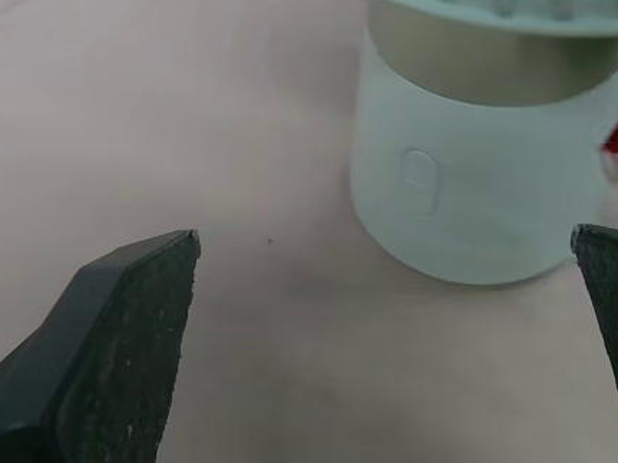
please estimate depth for the small button at pixel [417, 177]
Round it.
14 cm
I need to know: is pixel [387, 399] nearer the camera than pixel [138, 442] is? Write 1 for yes and 0 for no.
0
Depth of pixel [534, 76] minus depth of pixel [155, 349]? Round it.
3 cm
Could you estimate how far pixel [580, 82] is from the camera? Round it.
12 cm
Taking depth into account, what's the distance between pixel [486, 371] and the small button at pixel [417, 177]? Round it.
5 cm
depth of pixel [349, 390]
Round it.
14 cm
